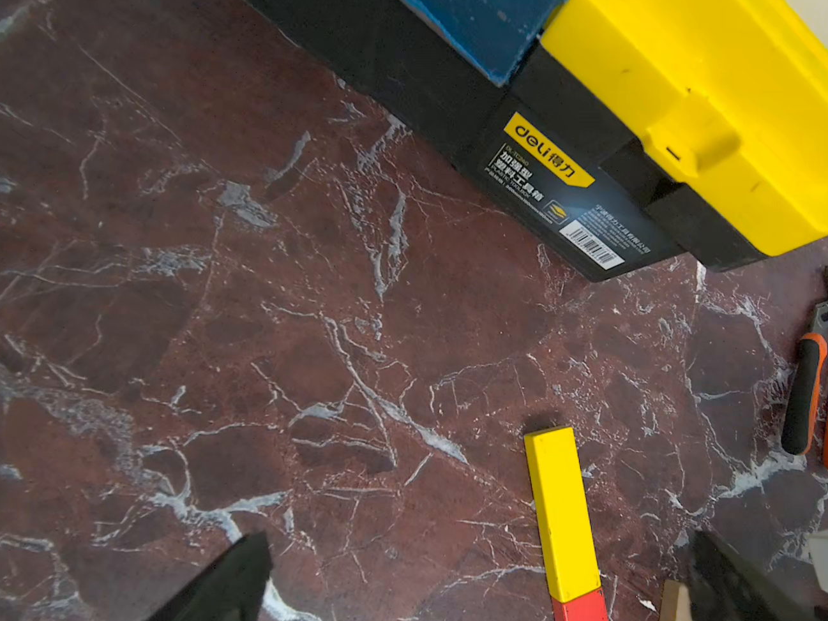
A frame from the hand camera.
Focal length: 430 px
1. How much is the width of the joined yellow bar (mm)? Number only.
32
